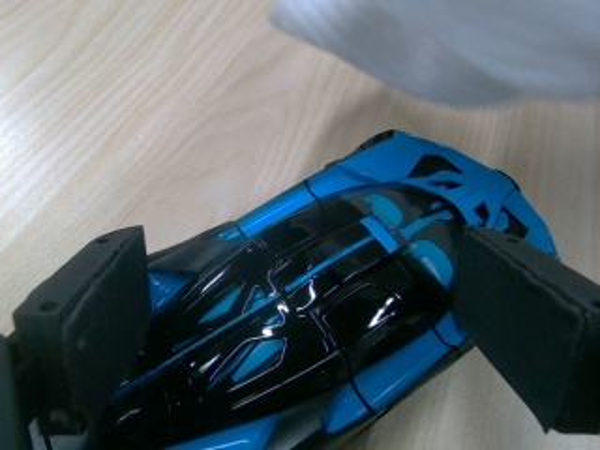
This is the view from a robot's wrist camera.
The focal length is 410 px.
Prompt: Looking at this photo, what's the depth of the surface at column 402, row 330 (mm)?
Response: 95 mm

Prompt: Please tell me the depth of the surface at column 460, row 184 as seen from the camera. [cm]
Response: 12 cm

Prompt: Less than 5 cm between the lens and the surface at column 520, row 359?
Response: no

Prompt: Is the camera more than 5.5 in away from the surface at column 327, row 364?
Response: no

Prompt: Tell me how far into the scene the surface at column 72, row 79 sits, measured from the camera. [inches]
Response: 7 in

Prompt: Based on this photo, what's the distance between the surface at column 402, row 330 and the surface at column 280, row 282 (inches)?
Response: 1 in

